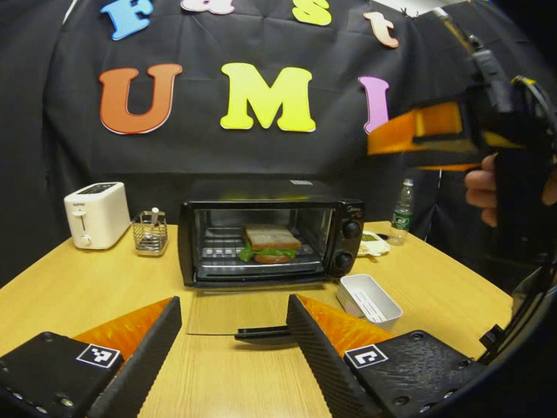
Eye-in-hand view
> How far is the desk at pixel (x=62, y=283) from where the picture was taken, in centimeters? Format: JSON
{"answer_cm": 29.6}
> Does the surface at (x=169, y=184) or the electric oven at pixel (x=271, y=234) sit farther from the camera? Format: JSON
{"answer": "surface at (x=169, y=184)"}
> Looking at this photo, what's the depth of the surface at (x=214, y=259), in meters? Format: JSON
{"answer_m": 0.418}
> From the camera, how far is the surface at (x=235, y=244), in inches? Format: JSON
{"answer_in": 19.1}
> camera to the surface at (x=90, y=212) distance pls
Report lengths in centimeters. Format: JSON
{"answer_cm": 40.9}
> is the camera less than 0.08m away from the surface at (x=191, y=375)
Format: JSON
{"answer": false}
